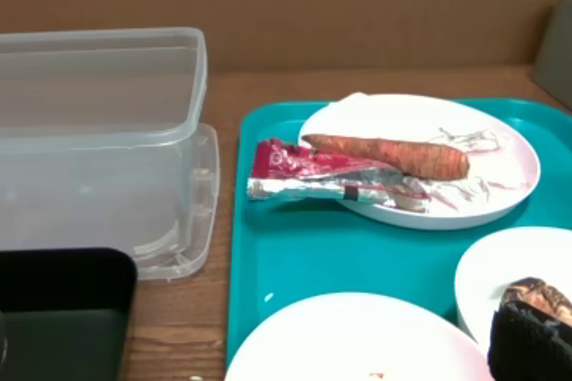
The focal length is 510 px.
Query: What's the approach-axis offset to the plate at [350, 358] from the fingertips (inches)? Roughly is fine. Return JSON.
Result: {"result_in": 4}
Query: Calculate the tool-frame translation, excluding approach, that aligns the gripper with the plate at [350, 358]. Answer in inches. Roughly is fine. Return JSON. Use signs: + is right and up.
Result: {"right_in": 2, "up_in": -5}
